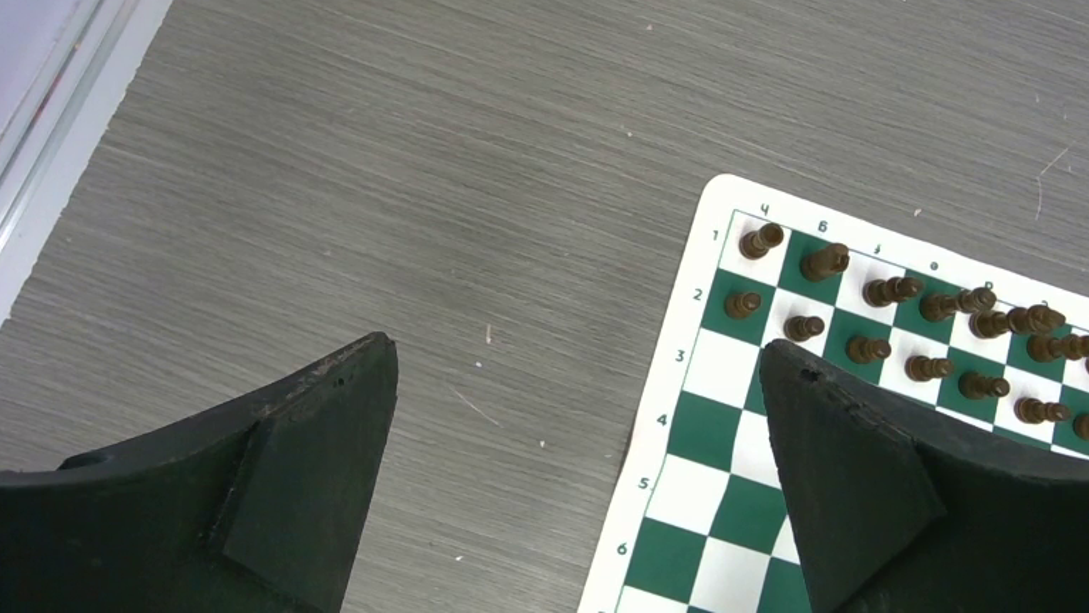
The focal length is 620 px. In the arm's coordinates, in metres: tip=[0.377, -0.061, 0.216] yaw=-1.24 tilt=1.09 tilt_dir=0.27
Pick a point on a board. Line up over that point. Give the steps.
Board: at (698, 548)
Where the gripper would land: (540, 383)
Error right in the picture ≈ 0.087 m
Error up in the picture ≈ -0.088 m
Picture right, in the arm's axes = (cos(yaw), sin(yaw)) = (cos(-1.24), sin(-1.24)) = (0.325, -0.946)
Picture up, in the arm's axes = (-sin(yaw), cos(yaw)) = (0.946, 0.325)
Move = error right · picture right + error up · picture up = 0.087 · (0.325, -0.946) + (-0.088) · (0.946, 0.325) = (-0.055, -0.111) m
Goal = tip + move = (0.377, -0.061) + (-0.055, -0.111) = (0.322, -0.172) m
Length of the move = √((-0.055)² + (-0.111)²) = 0.124 m
Lined up before moving (within 0.02 m)? 0.124 ≥ 0.02, so no
